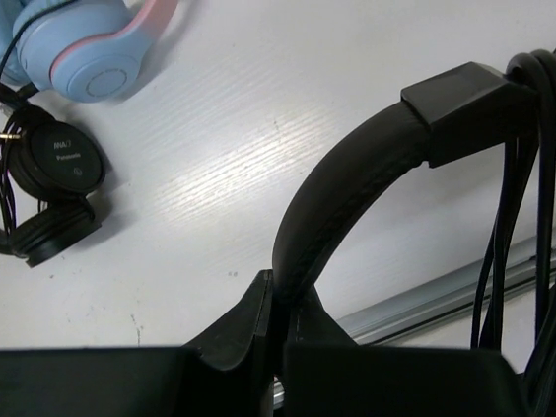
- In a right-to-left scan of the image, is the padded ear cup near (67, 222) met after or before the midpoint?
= after
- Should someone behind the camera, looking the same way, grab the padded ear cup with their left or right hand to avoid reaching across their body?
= left
